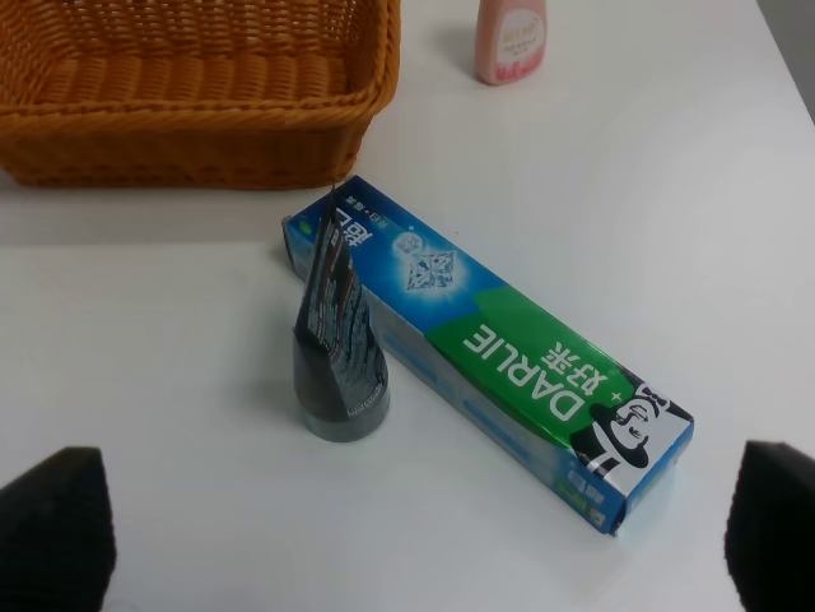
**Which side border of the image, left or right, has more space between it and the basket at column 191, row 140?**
right

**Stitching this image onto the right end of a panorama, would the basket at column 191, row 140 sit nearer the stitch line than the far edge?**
yes

